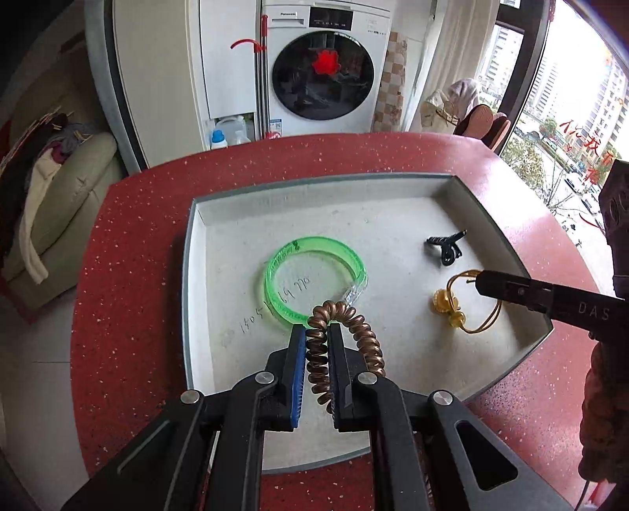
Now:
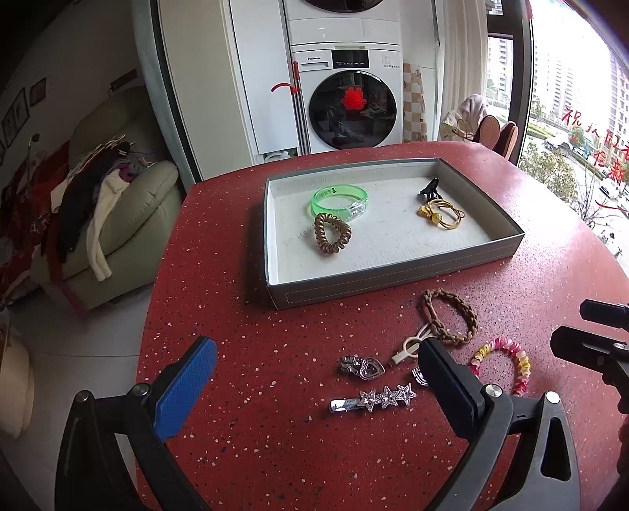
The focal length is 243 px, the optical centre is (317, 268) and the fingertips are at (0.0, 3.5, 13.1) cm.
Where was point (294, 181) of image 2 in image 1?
[237, 202]
